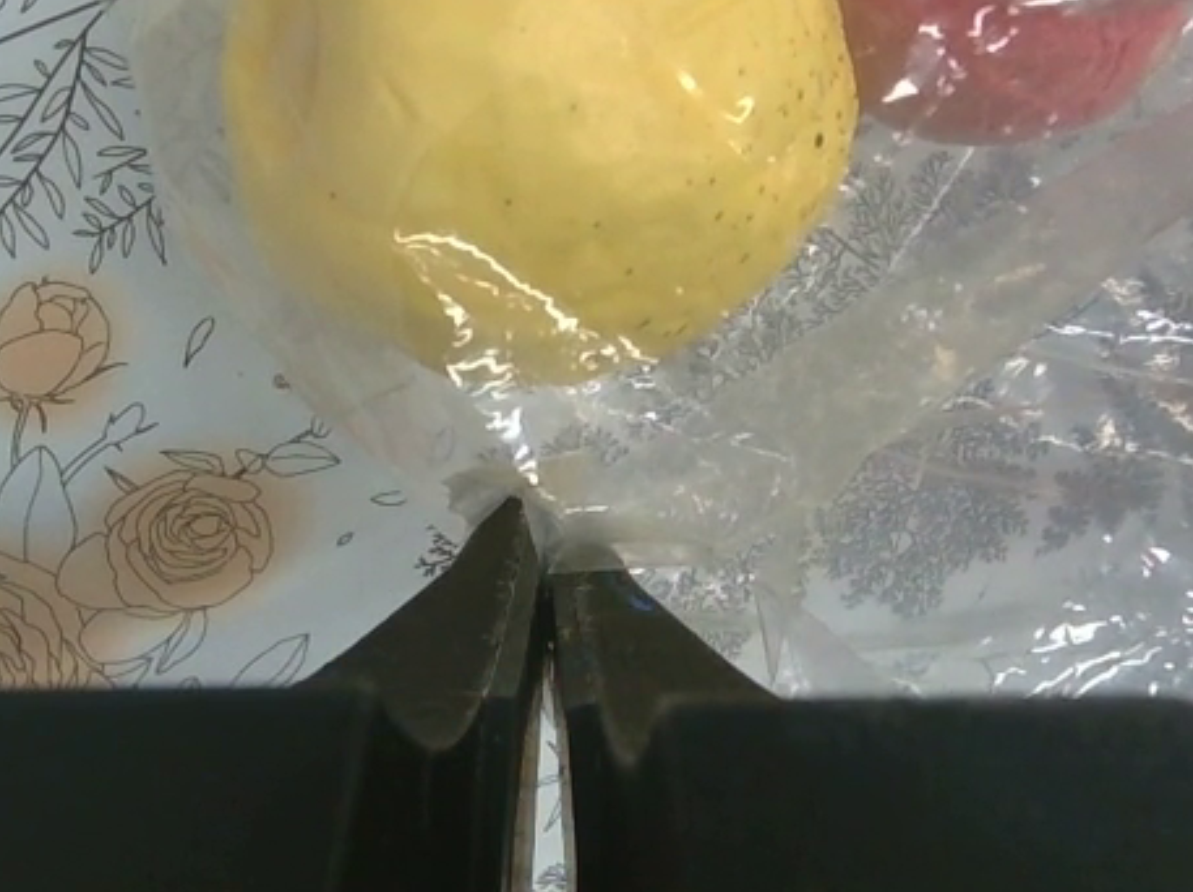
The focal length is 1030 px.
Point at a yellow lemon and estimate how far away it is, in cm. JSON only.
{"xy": [539, 87], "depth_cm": 9.4}
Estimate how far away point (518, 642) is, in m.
0.09
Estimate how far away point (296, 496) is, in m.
0.17
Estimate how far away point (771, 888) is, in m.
0.03
